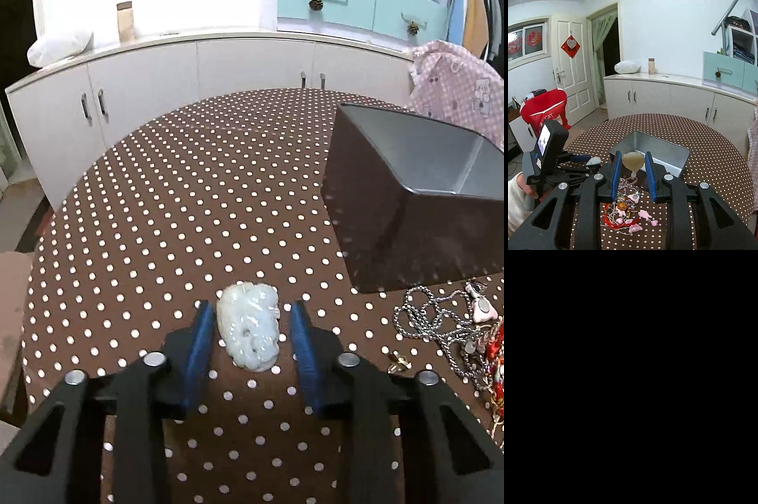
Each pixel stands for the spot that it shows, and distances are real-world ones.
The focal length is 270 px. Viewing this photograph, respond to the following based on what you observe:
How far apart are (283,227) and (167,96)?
0.82 metres

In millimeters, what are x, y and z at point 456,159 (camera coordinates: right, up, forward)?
(168, 74, 168)

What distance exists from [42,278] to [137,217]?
0.08 metres

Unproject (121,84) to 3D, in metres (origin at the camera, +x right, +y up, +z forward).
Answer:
(-0.423, 0.536, 0.684)

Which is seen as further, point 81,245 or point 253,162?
point 253,162

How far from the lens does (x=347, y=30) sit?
2.255ft

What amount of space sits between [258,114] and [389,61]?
812 millimetres

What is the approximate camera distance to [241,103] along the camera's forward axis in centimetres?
30.6

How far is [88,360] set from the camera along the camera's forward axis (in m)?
0.11

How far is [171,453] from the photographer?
0.272 feet

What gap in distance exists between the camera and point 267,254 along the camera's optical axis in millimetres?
150

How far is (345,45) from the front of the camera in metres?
0.66

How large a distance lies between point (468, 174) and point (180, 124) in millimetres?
286

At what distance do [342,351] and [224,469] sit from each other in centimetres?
6.6

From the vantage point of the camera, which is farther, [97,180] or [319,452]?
[97,180]

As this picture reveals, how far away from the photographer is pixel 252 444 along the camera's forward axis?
88 mm

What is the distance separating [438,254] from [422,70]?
3.341 feet

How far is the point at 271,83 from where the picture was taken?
2.489 ft

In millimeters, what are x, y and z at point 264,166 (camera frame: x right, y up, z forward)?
(10, 68, 209)

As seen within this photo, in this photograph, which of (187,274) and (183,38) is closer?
(187,274)

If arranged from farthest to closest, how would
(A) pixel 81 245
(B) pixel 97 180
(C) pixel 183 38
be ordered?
(C) pixel 183 38
(B) pixel 97 180
(A) pixel 81 245

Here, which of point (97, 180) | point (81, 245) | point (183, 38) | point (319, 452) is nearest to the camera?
point (319, 452)

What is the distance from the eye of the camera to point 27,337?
0.11m
